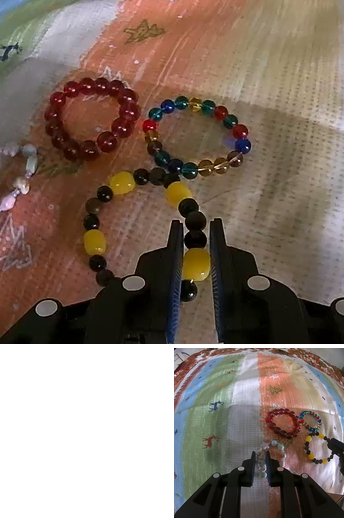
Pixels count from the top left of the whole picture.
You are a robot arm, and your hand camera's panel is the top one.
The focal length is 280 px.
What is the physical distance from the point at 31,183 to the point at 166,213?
0.094 m

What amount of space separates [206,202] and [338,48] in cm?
17.2

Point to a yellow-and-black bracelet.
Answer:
(121,184)

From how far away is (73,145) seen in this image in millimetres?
176

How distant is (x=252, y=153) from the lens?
0.529 feet

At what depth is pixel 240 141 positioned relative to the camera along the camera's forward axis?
0.527 feet

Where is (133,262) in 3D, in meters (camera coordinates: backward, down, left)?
(-0.143, 0.047, 0.021)

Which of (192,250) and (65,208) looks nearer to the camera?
(192,250)

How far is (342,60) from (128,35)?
0.183 meters

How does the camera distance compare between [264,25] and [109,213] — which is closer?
[109,213]

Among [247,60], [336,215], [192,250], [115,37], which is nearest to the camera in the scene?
[192,250]

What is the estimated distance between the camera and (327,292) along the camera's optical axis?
12.0 cm

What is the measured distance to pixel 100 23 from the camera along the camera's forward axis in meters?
0.240

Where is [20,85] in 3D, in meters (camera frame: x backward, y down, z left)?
(-0.217, -0.075, 0.136)

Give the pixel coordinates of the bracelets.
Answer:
(20, 185)

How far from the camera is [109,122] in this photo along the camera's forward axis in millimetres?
186

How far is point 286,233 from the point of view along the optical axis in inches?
5.44

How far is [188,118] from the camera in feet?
0.587
